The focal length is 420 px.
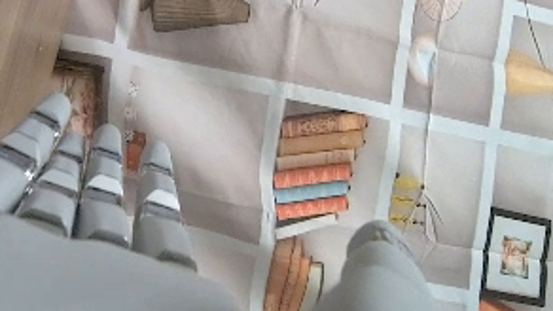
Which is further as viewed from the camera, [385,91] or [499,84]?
[499,84]

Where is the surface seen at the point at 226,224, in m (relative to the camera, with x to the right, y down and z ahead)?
(-0.064, 0.077, 0.515)

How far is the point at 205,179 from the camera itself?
0.503 metres

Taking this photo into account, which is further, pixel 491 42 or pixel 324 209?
pixel 491 42

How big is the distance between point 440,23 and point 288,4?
20.1 centimetres

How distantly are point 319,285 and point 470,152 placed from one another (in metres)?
0.256

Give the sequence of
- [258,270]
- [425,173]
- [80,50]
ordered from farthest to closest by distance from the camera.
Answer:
[425,173]
[258,270]
[80,50]

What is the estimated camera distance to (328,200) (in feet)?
1.859

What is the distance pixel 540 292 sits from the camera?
678mm

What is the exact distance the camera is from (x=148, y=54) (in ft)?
1.579

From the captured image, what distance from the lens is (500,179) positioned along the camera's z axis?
647 mm

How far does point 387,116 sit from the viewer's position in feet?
1.914

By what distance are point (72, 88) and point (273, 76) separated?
24.3 centimetres

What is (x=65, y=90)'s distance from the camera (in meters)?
0.445

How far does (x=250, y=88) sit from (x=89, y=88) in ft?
0.639

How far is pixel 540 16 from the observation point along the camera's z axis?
2.159 feet

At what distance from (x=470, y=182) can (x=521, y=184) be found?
0.243 feet

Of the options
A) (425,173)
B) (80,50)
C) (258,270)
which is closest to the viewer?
(80,50)

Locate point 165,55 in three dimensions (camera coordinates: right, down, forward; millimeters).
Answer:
(-134, -112, 490)

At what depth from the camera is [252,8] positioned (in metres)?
0.515

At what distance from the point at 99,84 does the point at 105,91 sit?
0.035 feet

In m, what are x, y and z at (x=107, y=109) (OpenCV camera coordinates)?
(-0.198, -0.050, 0.461)

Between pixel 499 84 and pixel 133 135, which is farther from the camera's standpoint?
pixel 499 84
